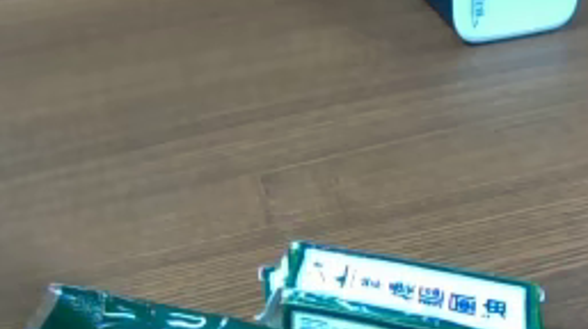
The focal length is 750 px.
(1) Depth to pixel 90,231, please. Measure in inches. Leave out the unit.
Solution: 14.2
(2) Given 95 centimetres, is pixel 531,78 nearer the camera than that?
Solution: yep
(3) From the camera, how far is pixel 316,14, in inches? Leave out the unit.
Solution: 20.7
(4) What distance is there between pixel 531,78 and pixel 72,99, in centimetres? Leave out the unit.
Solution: 28.0
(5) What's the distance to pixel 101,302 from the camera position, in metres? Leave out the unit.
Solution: 0.293
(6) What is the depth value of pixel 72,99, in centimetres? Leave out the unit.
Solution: 45.4
